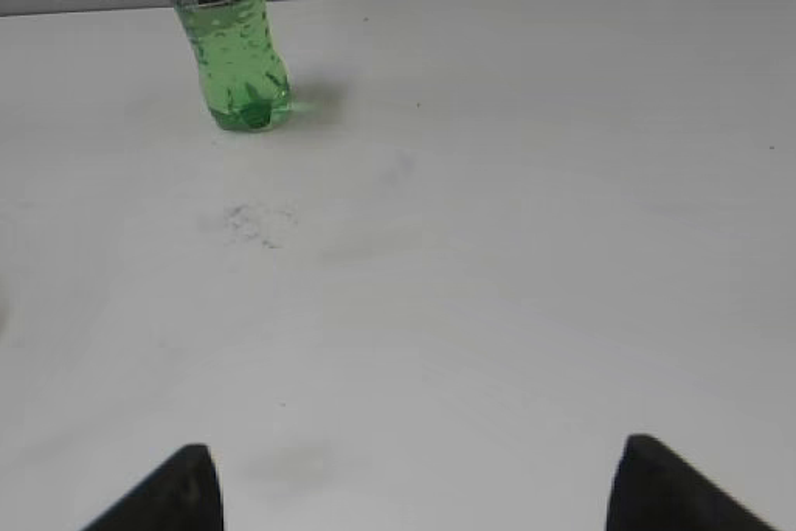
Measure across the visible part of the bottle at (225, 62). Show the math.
Physical size ≈ 5.1 cm
Edge pixels: (199, 71), (273, 48)
Size in pixels = √((273 − 199)² + (71 − 48)²) = 77 px
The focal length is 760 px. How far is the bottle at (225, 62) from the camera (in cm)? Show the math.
Depth = focal length × physical size ÷ size in pixels = 760 × 5.1 ÷ 77 = 50.3 cm
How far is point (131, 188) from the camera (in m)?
0.51
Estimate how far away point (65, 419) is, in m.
0.40
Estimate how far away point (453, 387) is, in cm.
40.0
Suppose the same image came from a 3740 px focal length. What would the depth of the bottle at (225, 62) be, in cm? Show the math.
Depth = focal length × physical size ÷ size in pixels = 3740 × 5.1 ÷ 77 = 247.7 cm
